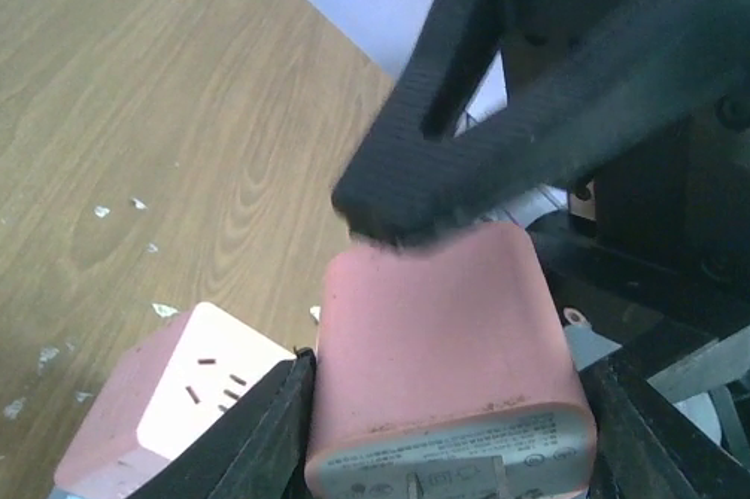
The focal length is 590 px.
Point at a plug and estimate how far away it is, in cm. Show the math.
Location: (440, 362)
Edge pixels: (313, 404), (569, 350)
Size in the image = sqrt((569 - 313)^2 + (404 - 350)^2) = 262 px
Actual size: about 3.8 cm
Depth = focal length * actual size / size in the image = 590 * 3.8 / 262 = 8.6 cm
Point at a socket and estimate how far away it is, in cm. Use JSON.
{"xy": [172, 407], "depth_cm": 19.8}
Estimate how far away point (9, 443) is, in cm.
22.9
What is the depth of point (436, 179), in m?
0.074
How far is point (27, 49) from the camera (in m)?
0.319
